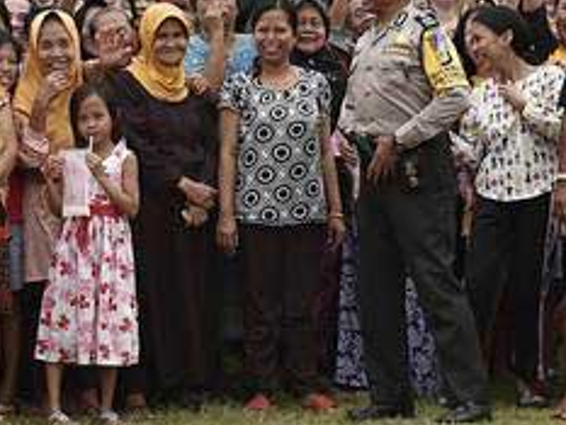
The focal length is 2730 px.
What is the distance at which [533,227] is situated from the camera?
11.7m

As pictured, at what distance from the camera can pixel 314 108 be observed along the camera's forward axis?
37.7ft

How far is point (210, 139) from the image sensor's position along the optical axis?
459 inches

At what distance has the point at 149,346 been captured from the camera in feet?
38.0

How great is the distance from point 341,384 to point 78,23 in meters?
1.96

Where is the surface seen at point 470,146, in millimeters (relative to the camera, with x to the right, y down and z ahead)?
(805, -282, 11748)

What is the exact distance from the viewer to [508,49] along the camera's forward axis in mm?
11655

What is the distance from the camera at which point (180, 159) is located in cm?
1150

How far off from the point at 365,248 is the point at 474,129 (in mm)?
914

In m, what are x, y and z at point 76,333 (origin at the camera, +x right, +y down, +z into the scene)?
(-0.83, 0.49, 11.04)

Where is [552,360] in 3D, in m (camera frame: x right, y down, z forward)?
(1.21, 0.66, 12.20)

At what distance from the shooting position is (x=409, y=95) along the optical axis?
428 inches

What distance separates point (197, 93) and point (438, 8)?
1437mm

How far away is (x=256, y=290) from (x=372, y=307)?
2.32 feet

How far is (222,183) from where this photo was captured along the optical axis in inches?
454

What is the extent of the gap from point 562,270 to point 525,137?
2.41 feet

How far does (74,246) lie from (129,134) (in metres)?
0.60

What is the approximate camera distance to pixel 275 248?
38.1 ft
